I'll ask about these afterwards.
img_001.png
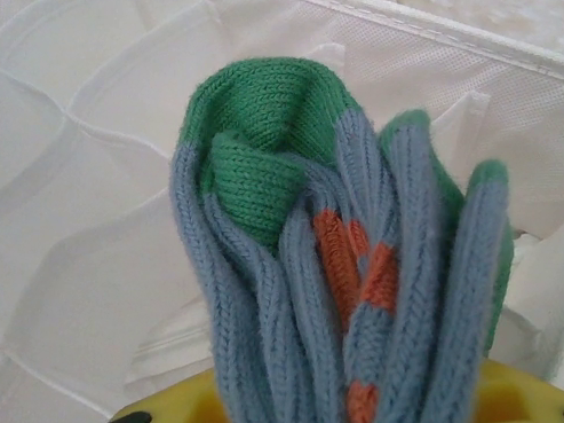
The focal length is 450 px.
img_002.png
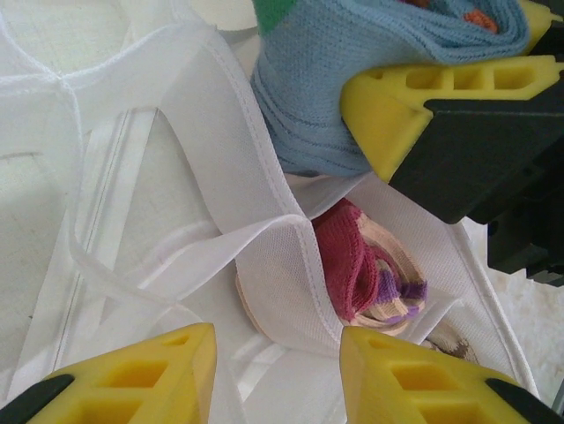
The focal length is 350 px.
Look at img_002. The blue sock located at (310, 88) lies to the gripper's right.
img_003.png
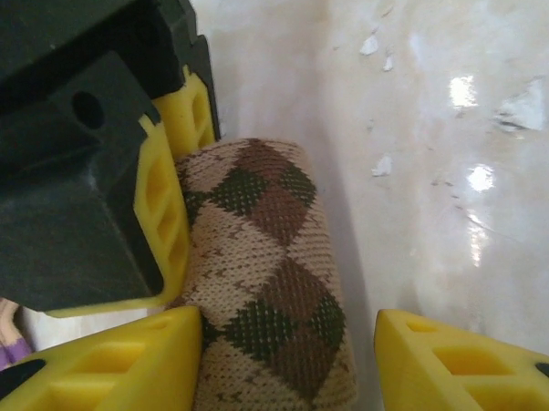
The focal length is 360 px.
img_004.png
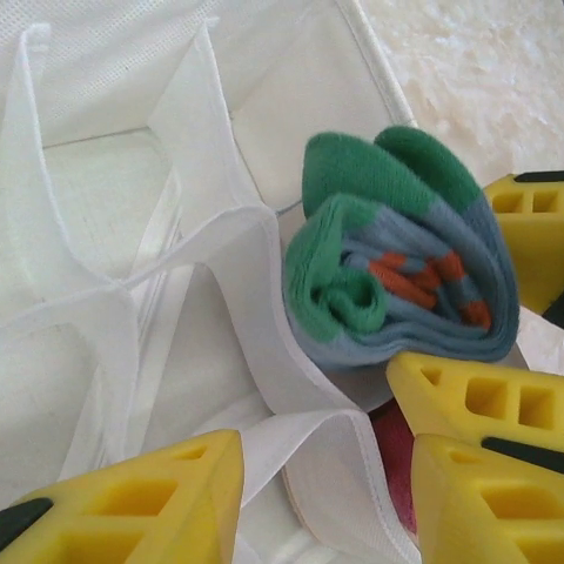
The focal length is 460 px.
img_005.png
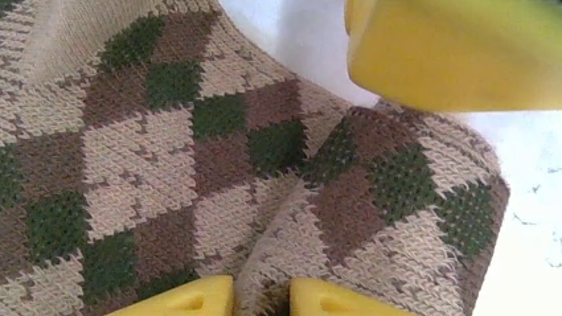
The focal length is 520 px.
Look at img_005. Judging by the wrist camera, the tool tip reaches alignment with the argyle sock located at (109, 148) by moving up.
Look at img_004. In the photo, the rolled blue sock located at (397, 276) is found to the right of the gripper.
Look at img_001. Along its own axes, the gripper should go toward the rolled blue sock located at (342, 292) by 0 centimetres to the left and 3 centimetres up.
